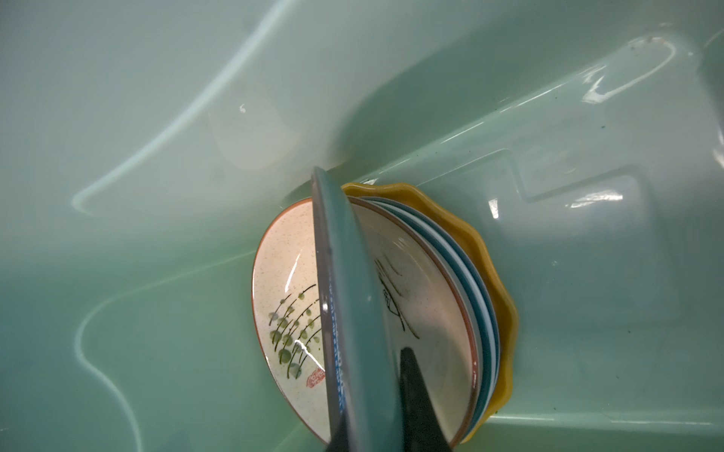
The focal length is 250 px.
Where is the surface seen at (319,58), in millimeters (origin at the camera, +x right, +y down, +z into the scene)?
(-17, -41, 68)

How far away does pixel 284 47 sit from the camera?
6.3cm

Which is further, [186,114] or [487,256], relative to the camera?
[487,256]

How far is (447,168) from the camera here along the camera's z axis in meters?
0.181

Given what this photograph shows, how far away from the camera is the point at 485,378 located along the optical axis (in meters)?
0.143

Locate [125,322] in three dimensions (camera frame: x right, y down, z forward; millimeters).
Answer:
(-161, 60, 157)

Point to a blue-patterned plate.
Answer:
[353, 293]

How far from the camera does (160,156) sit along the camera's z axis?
0.093 metres

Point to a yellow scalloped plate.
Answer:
(498, 274)

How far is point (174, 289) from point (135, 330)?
0.029m

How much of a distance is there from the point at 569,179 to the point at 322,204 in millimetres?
146

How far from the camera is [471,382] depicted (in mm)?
133

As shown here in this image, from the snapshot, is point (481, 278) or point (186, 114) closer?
point (186, 114)

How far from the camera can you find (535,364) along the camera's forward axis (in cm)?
17.3

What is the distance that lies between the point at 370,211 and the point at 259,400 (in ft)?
0.595

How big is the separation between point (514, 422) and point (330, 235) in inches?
7.87

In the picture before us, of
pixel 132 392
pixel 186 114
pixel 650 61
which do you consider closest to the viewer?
pixel 186 114

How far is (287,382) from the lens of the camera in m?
0.213

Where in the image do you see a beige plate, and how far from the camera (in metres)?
[286, 298], 0.204 metres

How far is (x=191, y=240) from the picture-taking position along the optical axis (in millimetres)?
183
